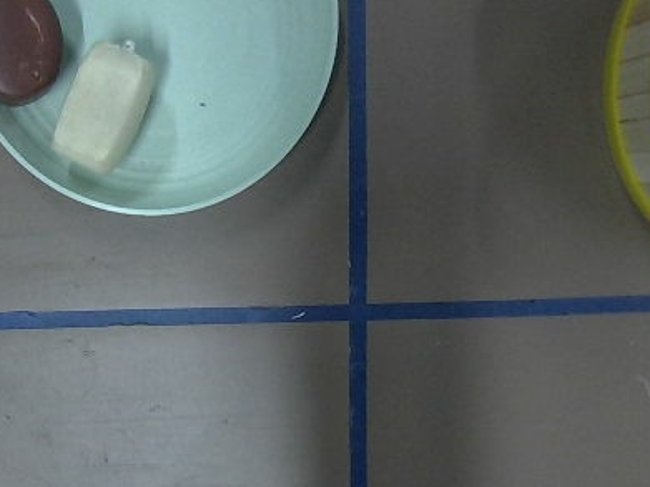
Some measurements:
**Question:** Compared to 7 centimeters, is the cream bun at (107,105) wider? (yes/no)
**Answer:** No.

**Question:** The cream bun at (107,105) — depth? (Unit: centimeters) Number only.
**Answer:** 39.6

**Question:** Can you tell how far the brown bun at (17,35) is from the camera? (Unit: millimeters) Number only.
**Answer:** 387

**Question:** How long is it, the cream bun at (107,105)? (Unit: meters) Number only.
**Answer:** 0.071

